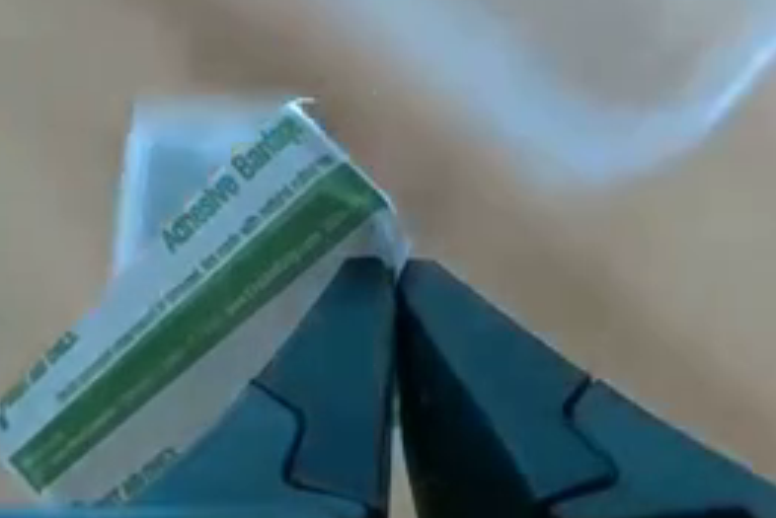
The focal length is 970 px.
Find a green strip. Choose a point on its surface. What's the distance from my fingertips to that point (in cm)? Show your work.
Where the fingertips would meet: pixel (412, 311), depth ≈ 10.9 cm
Green strip: pixel (342, 199), depth ≈ 11.5 cm
Ahead = object depth - fingertip depth = 11.5 - 10.9 = 0.6 cm
Right of the fingertips ≈ -0.8 cm
Down from the fingertips ≈ -1.2 cm
Distance = √(ahead² + right² + down²) = √(0.6² + (-0.8)² + (-1.2)²) = 1.6 cm
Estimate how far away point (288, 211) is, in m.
0.116
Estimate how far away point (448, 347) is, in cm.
8.3
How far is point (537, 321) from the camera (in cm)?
26.3
